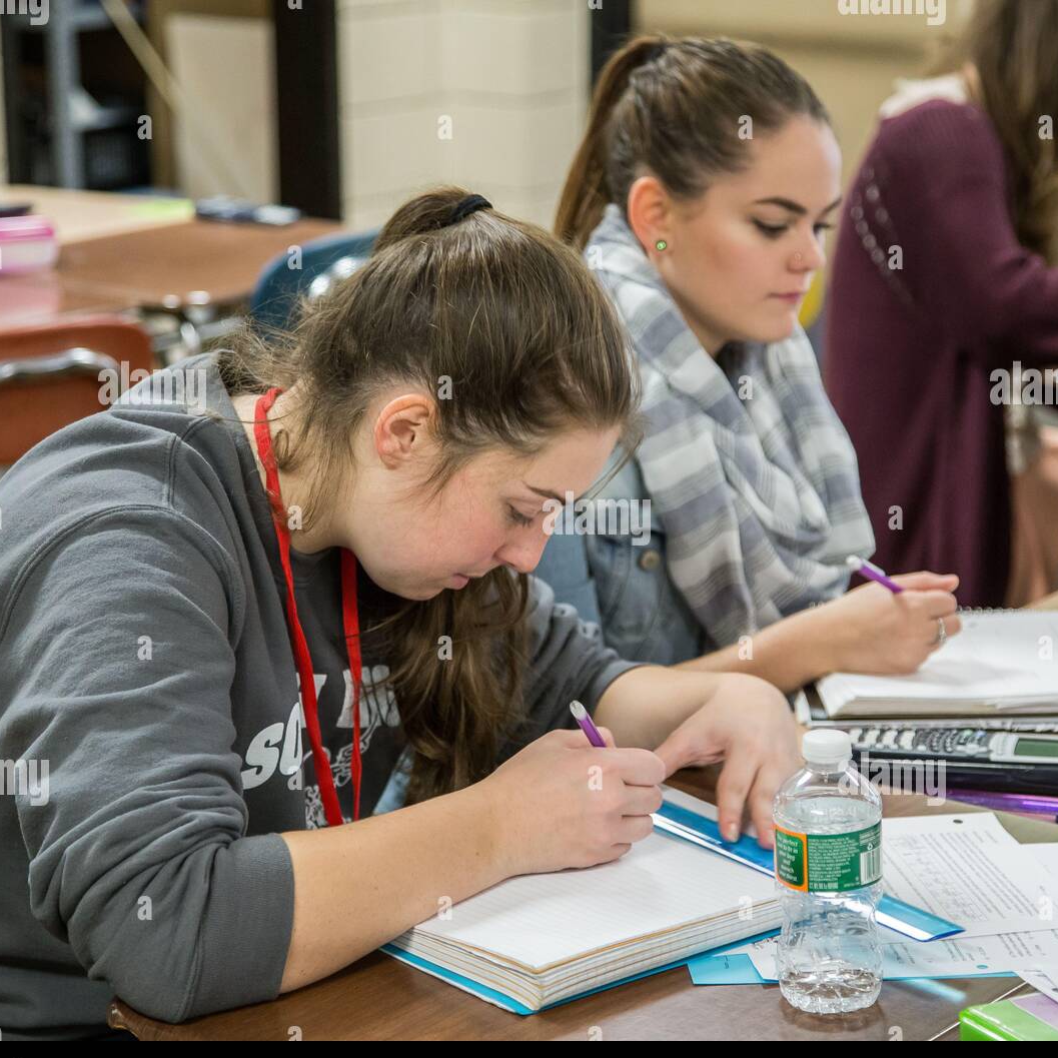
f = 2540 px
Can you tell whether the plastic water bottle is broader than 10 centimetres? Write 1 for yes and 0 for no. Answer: 0
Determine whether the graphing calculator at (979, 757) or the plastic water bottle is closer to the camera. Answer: The plastic water bottle.
